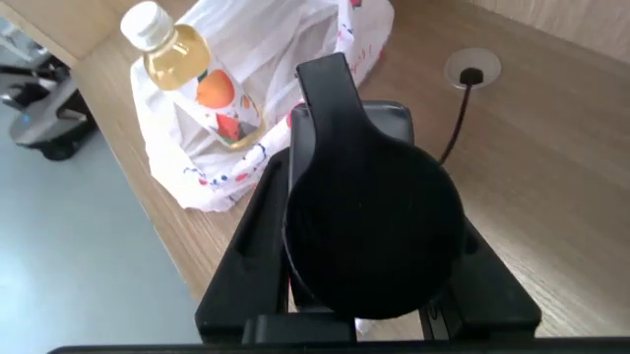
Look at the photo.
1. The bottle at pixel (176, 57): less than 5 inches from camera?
Nope.
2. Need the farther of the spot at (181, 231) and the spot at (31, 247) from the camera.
The farther one is the spot at (31, 247).
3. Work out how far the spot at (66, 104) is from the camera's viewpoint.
The camera is 60.1 inches from the spot at (66, 104).
